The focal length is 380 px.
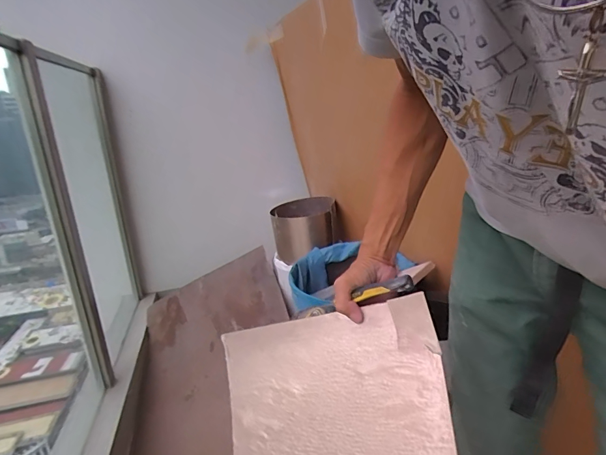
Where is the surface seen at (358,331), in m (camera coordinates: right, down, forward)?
(0.071, 0.133, 0.483)

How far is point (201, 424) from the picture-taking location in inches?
46.87

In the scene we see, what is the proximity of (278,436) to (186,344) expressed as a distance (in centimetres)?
109.6

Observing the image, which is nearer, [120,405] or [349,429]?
[349,429]

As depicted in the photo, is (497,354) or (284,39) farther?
(284,39)

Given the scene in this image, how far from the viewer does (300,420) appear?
0.48m

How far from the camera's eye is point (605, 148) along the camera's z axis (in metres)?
0.19

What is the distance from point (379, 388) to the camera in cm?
43.9

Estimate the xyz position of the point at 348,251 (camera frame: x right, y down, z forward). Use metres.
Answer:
(0.149, 0.079, 1.222)

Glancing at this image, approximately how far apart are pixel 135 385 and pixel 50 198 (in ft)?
2.21

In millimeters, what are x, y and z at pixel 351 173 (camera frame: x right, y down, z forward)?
(187, -210, 1452)

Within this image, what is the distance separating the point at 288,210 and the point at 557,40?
4.725ft

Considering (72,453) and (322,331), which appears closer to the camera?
(322,331)

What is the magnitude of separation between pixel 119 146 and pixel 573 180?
1.99m

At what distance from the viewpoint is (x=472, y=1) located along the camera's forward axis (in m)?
0.21

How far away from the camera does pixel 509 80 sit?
0.23 metres

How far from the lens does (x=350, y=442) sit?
435 millimetres

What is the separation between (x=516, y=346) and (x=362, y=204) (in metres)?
0.99

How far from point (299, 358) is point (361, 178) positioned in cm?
103.3

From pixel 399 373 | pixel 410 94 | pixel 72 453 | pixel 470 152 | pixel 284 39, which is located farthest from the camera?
pixel 284 39

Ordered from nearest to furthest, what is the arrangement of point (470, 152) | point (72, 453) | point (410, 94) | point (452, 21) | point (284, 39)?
point (452, 21) < point (470, 152) < point (410, 94) < point (72, 453) < point (284, 39)

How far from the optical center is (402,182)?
505 mm

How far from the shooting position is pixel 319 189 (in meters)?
1.69
